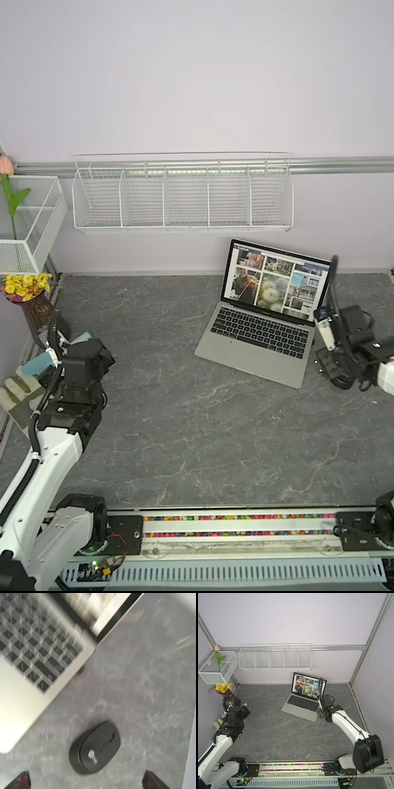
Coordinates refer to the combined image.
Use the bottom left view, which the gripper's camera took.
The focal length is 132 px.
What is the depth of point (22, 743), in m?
0.197
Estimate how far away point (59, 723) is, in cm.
21.7
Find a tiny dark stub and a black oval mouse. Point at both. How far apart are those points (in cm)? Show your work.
Tiny dark stub: pixel (80, 670), depth ≈ 23.3 cm
Black oval mouse: pixel (95, 747), depth ≈ 20.8 cm
Gap across the image ≈ 12.3 cm
Depth gap = 23.3 - 20.8 = 2.5 cm
Total distance = √(gap across the image² + depth gap²) = √(12.3² + 2.5²) = 12.6 cm
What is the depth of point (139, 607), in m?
0.293
